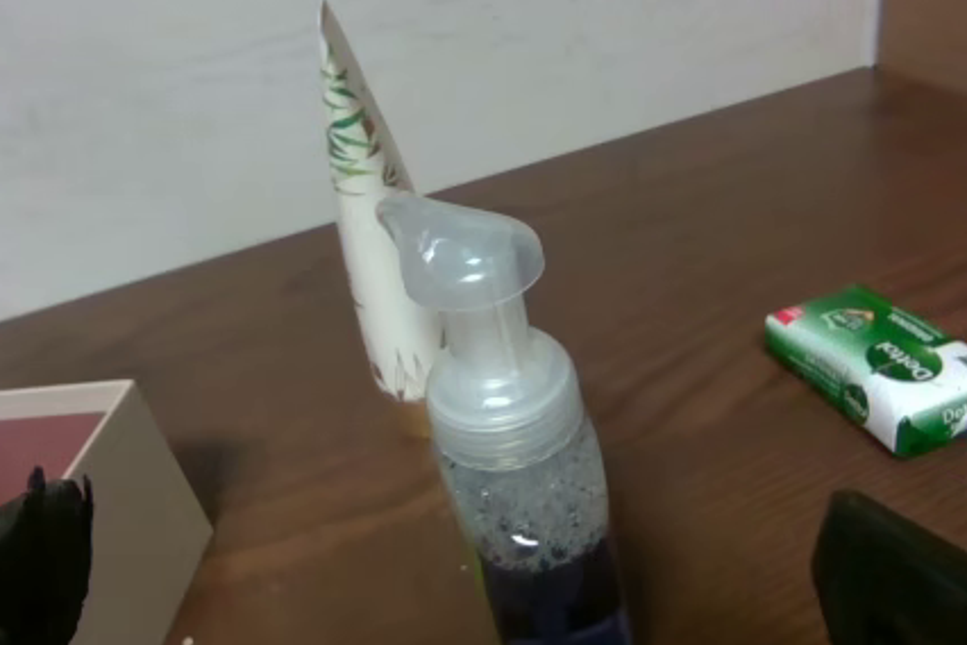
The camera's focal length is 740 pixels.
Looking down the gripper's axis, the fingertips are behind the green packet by 18.4 cm.
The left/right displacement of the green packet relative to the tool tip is 18.6 cm to the right.
